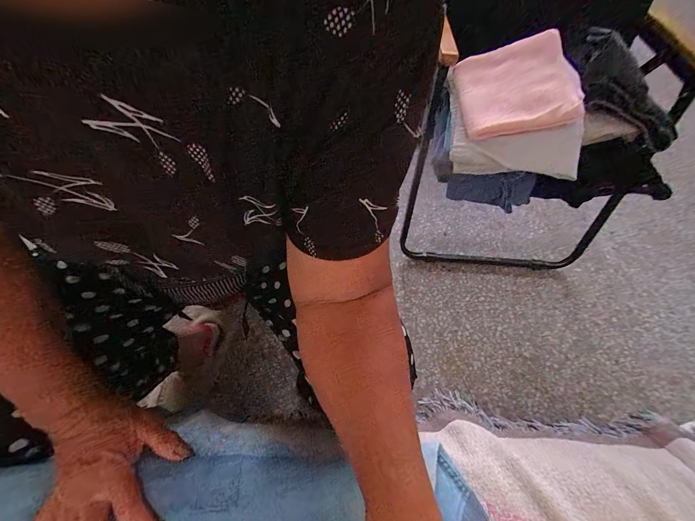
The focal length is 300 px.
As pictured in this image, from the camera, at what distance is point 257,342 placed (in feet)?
2.464

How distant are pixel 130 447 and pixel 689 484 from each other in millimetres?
574

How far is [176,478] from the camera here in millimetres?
297

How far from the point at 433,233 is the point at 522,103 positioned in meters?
0.481

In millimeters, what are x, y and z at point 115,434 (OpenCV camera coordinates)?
(-229, 172, 298)

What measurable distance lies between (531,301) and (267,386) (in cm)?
73.5

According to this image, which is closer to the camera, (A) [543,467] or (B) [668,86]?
(A) [543,467]

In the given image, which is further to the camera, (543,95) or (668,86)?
(668,86)

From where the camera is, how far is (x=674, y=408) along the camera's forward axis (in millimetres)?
718

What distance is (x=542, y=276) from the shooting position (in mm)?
893

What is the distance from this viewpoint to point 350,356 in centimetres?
24.3

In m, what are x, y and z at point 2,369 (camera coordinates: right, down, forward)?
(-0.311, 0.098, 0.273)

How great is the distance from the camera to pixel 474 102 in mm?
513

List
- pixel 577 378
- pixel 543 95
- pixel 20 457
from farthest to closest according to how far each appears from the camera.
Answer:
pixel 577 378 → pixel 543 95 → pixel 20 457

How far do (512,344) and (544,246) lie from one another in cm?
37.4

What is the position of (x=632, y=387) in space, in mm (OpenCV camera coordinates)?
(716, 320, 759)

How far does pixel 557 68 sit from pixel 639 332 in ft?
2.488

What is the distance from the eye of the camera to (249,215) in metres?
0.252

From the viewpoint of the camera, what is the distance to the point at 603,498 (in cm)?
30.5

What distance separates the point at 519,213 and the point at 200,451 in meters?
1.028

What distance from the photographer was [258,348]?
0.744 meters

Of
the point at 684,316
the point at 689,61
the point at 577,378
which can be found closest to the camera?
the point at 689,61

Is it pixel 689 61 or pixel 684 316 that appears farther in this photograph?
pixel 684 316
